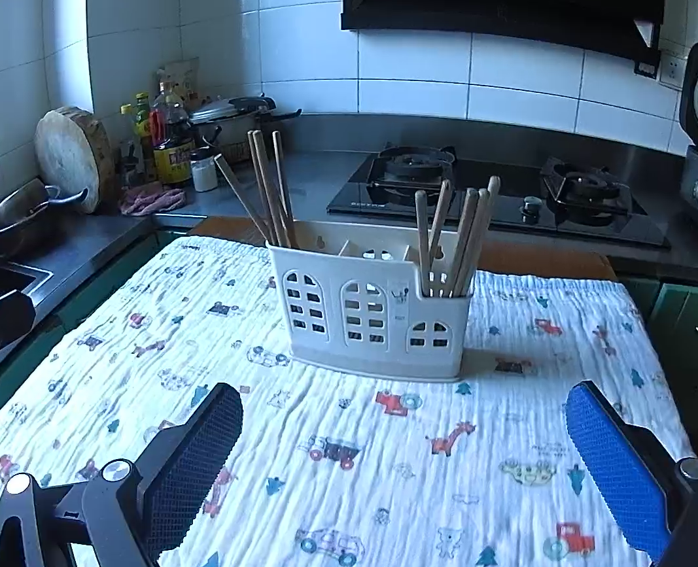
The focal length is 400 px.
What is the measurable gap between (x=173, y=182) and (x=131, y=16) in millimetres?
580

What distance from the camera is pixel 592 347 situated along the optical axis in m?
0.417

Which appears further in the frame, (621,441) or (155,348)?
(155,348)

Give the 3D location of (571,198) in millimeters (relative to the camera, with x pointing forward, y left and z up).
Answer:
(807, -504, 195)

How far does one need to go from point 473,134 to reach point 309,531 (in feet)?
3.540

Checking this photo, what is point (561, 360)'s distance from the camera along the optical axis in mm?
408

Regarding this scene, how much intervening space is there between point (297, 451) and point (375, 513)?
3.64 inches

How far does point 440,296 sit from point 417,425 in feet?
0.401

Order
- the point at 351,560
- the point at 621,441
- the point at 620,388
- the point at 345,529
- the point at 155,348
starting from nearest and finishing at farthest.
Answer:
the point at 621,441 < the point at 351,560 < the point at 345,529 < the point at 620,388 < the point at 155,348

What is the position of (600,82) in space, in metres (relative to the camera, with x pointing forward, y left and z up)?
(0.876, -0.695, 0.576)

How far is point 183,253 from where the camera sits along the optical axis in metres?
0.674

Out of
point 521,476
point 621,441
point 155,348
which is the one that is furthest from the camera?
point 155,348

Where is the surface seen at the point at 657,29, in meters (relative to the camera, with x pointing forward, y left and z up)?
(0.678, -0.800, 0.690)

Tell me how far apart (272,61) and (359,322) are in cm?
107.8

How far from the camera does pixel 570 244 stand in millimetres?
679

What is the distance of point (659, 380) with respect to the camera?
358 millimetres

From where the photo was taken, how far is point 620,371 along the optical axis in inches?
15.00

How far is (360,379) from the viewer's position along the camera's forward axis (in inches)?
16.33

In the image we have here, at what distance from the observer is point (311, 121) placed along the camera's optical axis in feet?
3.865

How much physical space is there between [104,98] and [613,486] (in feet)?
4.202

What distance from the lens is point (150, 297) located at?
56.4cm

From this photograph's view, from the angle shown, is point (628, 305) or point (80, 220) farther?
point (80, 220)

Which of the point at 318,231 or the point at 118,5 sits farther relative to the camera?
the point at 118,5
